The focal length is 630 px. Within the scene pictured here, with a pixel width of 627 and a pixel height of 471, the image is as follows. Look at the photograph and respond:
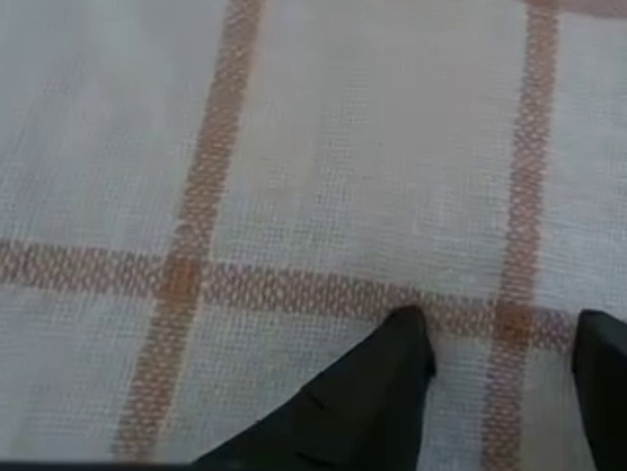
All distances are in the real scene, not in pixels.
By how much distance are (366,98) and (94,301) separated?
2.31 inches

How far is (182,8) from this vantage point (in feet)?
0.411

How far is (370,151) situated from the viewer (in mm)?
115

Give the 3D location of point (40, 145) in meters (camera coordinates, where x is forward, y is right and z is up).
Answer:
(0.119, -0.047, 0.016)

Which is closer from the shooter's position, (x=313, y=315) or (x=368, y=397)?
(x=368, y=397)

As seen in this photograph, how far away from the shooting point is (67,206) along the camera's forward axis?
117mm

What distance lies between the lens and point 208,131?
0.119 metres

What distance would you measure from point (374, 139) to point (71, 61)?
0.186 ft

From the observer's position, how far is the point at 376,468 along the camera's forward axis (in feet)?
0.221

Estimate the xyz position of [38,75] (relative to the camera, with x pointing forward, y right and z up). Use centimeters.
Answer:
(12.3, -4.9, 2.9)

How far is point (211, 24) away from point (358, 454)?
0.298 feet

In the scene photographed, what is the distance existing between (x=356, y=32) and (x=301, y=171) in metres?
0.030

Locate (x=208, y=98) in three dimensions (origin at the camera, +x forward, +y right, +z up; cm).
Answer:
(12.0, -1.9, 2.5)

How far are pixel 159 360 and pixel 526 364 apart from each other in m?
0.061

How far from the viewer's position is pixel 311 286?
0.360 feet

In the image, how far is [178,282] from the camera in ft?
0.368

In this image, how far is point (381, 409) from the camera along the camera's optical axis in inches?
2.76

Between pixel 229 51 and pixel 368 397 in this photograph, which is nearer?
pixel 368 397

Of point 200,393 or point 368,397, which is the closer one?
point 368,397

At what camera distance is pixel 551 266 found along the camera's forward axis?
4.19 inches
